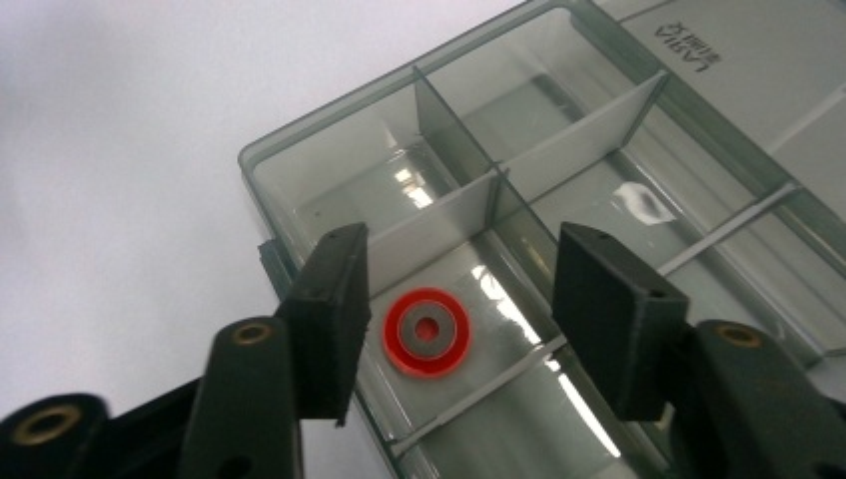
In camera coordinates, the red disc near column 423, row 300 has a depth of 5.6 in.
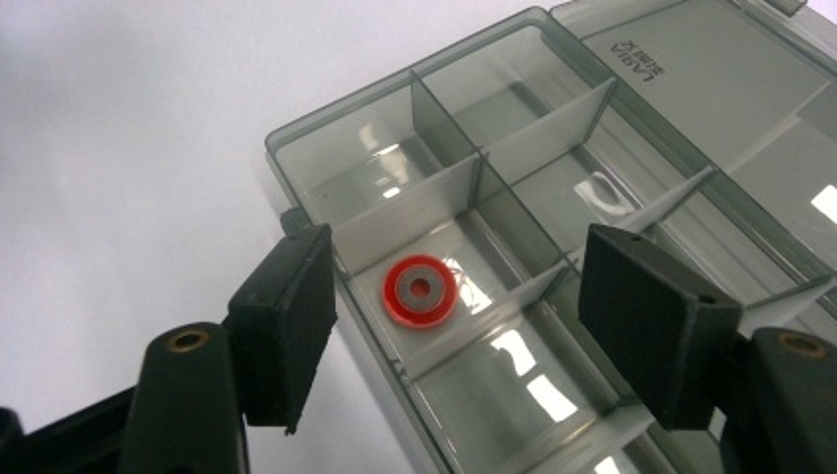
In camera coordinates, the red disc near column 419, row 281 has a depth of 6.7 in.
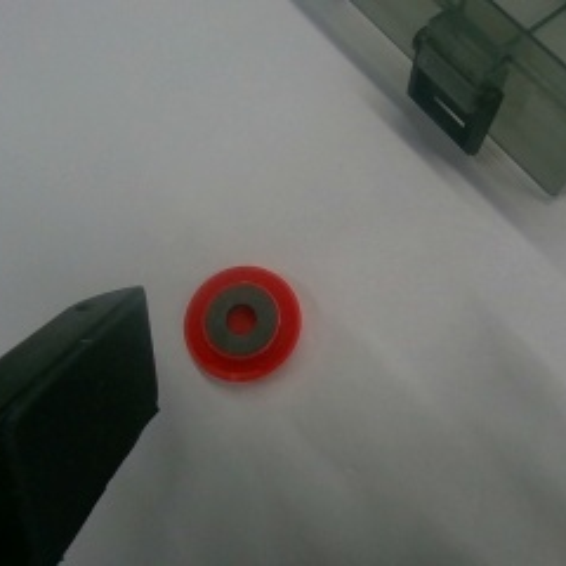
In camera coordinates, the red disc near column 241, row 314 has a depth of 5.0 in.
